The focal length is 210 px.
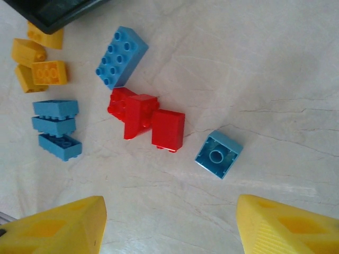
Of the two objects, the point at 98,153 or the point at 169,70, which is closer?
the point at 169,70

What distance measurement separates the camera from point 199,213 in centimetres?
24.1

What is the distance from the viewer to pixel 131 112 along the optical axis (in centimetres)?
21.6

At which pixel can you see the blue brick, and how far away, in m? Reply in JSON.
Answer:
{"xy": [218, 154], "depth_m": 0.195}

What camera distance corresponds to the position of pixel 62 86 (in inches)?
12.32

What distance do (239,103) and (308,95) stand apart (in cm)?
5.3

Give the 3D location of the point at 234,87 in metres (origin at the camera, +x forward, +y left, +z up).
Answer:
(0.189, -0.061, 0.037)

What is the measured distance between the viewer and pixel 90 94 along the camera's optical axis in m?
0.287

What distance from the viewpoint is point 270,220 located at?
6.6 cm

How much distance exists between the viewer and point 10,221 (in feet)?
1.816

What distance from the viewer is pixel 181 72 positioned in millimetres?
212

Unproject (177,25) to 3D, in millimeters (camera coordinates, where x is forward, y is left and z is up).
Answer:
(203, -10, 100)

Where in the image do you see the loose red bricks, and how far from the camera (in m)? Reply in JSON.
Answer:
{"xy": [145, 119], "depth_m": 0.220}

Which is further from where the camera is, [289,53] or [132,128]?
[132,128]

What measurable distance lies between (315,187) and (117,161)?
228 millimetres

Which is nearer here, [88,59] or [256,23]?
[256,23]

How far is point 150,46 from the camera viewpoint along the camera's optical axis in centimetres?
22.2

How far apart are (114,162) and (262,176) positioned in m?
0.191

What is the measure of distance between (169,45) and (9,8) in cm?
30.4
